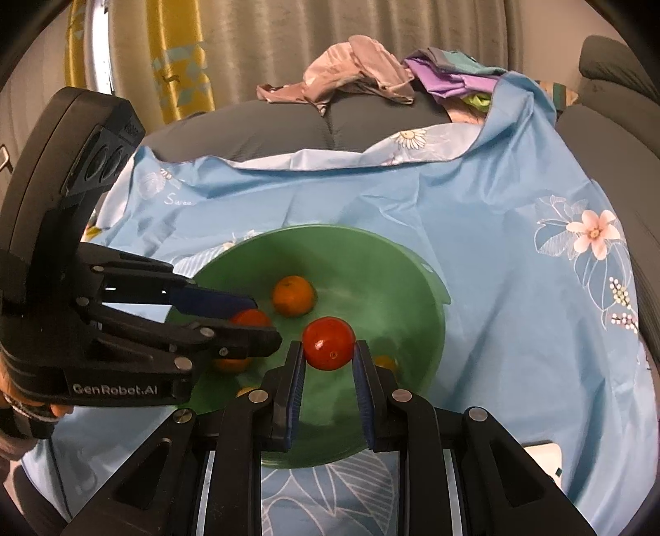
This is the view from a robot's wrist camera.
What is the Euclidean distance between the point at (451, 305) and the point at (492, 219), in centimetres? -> 24.8 centimetres
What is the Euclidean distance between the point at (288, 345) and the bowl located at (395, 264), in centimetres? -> 12.2 centimetres
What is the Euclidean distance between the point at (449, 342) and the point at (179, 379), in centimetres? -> 22.2 centimetres
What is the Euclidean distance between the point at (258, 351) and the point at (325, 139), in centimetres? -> 50.5 centimetres
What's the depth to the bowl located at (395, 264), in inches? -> 8.1 inches
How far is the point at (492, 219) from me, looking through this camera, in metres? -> 0.376 metres
